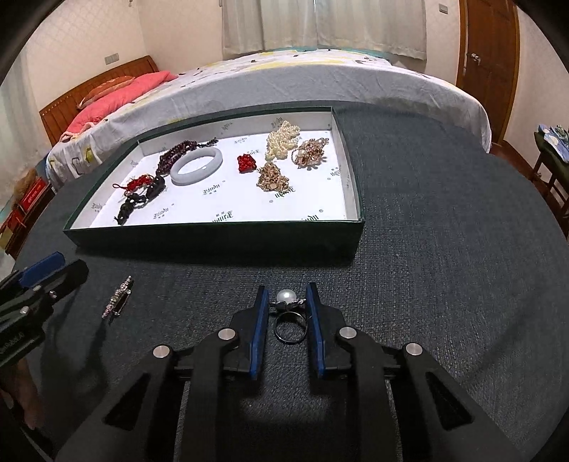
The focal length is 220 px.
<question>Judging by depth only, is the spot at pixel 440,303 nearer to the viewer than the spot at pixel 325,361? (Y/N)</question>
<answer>N</answer>
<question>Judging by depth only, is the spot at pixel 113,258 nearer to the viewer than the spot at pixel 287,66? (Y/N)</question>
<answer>Y</answer>
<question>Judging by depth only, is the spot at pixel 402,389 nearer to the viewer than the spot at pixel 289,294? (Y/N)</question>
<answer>Y</answer>
